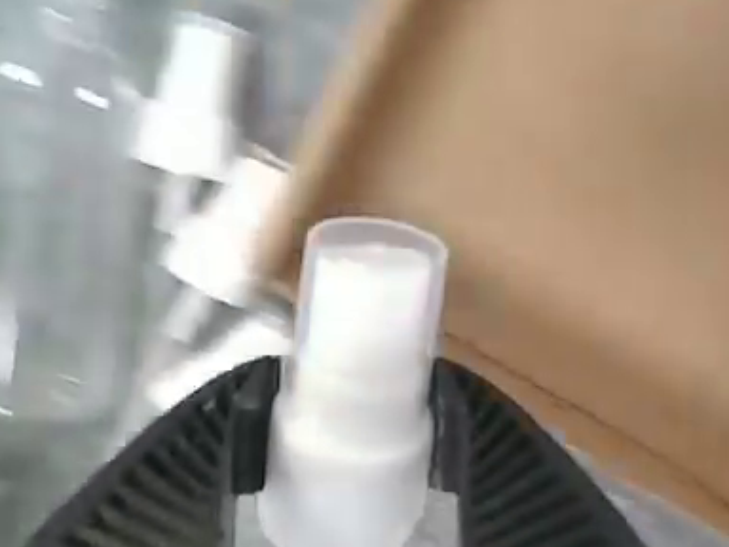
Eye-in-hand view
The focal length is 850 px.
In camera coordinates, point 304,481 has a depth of 0.122 m.
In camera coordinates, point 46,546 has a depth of 0.093 m.
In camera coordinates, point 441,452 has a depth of 0.124 m.
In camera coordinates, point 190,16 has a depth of 0.266 m.
